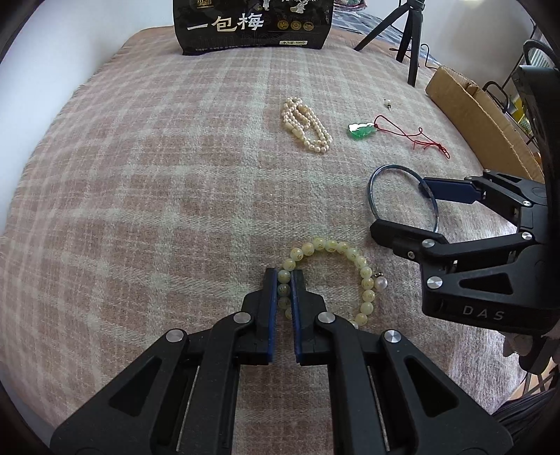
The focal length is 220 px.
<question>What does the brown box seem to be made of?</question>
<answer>Cardboard</answer>
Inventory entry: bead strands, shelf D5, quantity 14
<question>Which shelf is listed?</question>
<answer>D5</answer>
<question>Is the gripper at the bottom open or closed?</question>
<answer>Nearly closed, on a beaded strand</answer>
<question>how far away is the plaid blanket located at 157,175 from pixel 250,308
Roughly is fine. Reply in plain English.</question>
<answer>It comes to 117 mm.</answer>
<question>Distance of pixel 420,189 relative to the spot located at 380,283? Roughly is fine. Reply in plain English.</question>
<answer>~93 mm</answer>
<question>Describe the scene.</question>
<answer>A black gripper at the bottom holds a strand of pale beads over a checked cloth, while another black gripper on the right holds a dark ring. Another strand of beads and a small green object with red thread lie further back. A black bag with gold characters, part of a black tripod and a brown box are near the far edge.</answer>
